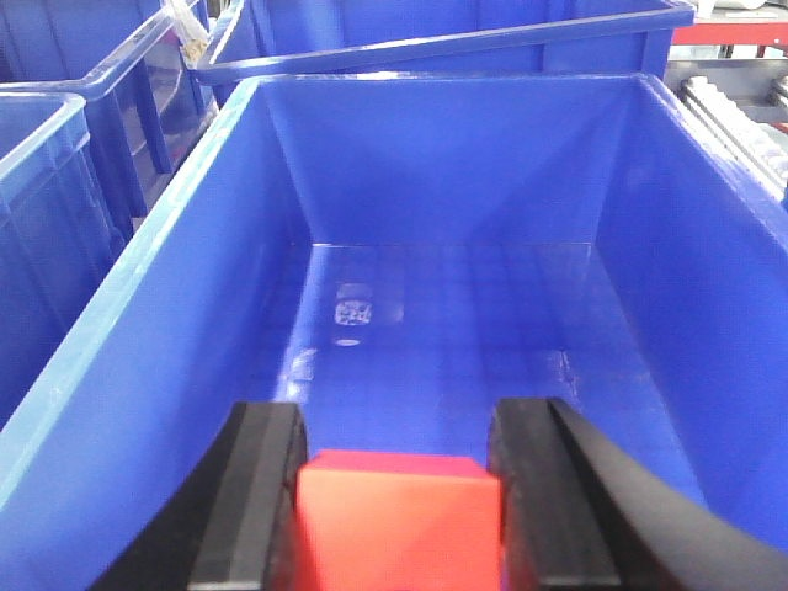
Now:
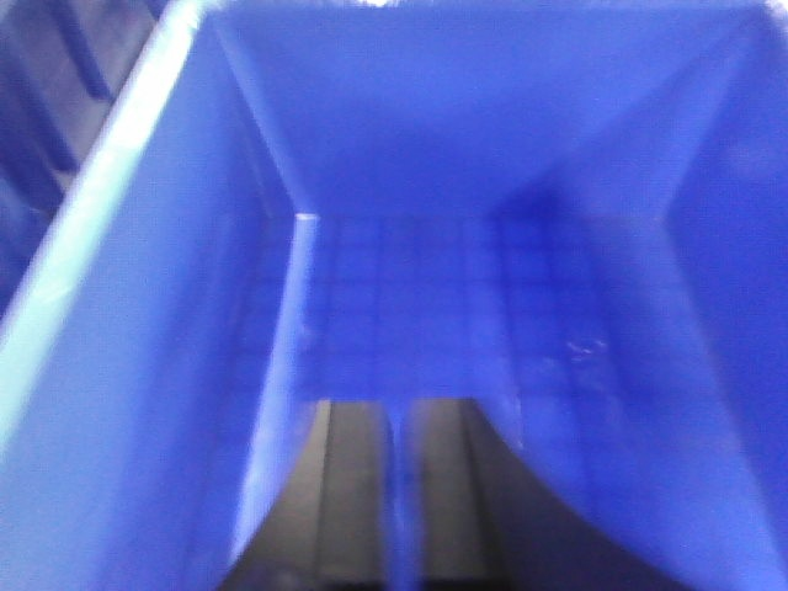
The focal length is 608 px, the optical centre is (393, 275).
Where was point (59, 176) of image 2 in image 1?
[132, 215]
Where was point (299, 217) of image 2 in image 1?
[315, 245]
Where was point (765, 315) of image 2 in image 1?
[655, 277]
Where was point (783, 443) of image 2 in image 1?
[673, 360]
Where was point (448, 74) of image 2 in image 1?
[426, 128]
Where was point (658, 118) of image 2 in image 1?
[578, 160]
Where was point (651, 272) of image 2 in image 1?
[586, 276]
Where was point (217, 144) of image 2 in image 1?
[262, 170]
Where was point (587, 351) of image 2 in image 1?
[535, 323]
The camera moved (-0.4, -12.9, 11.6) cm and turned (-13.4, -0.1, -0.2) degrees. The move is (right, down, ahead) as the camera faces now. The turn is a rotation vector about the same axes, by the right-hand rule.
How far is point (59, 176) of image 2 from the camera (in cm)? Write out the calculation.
Match in image 1: (132, 215)
Lens distortion: small
Corrected for the turn = (132, 215) rotated by (13.4, 0.1, 0.2) degrees = (120, 64)
Shift in y = 64 − 176 = -112 px
Pixels from centre = 64 − 275 = -211 px
Depth = (focal length × move down − pixels from centre × move ahead) ÷ shift = (608 × (-12.9) − (-211) × 11.6) ÷ (-112) = (-7843.2 − (-2447.6)) ÷ (-112) = -5395.6 ÷ (-112) = 48.2 cm
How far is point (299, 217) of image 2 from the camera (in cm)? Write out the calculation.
Match in image 1: (315, 245)
Lens distortion: small
Corrected for the turn = (315, 245) rotated by (13.4, 0.1, 0.2) degrees = (313, 98)
Shift in y = 98 − 217 = -119 px
Pixels from centre = 98 − 275 = -177 px
Depth = (focal length × move down − pixels from centre × move ahead) ÷ shift = (608 × (-12.9) − (-177) × 11.6) ÷ (-119) = (-7843.2 − (-2053.2)) ÷ (-119) = -5790 ÷ (-119) = 48.7 cm
